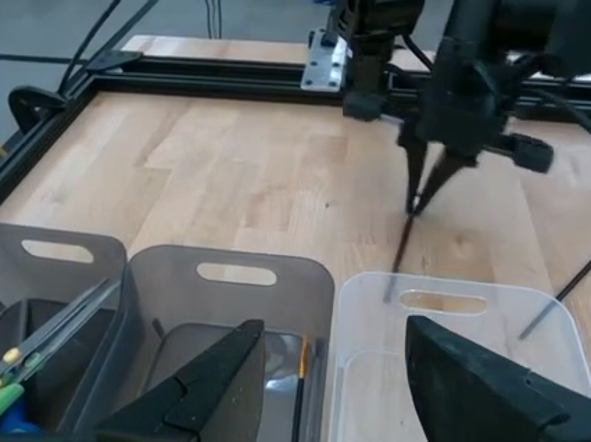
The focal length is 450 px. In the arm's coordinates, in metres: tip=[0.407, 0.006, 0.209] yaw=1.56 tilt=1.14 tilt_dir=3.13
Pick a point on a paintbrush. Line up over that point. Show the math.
Paintbrush: at (403, 245)
Spot straight below the gripper: below the image
Gap right in the image: about 0.091 m
Gap up in the image: about 0.235 m
Image right, in the arm's axes = (cos(yaw), sin(yaw)) = (cos(1.56), sin(1.56)) = (0.011, 1.000)
Image up, in the arm's axes = (-sin(yaw), cos(yaw)) = (-1.000, 0.011)
Move = gap right * image right + gap up * image up = 0.091 * (0.011, 1.000) + 0.235 * (-1.000, 0.011) = (-0.234, 0.094) m
Goal = tip + move = (0.407, 0.006) + (-0.234, 0.094) = (0.173, 0.100) m
Distance to move = sqrt((-0.234)^2 + 0.094^2) = 0.252 m
Lined up already (within 0.02 m)? 0.252 >= 0.02, so no
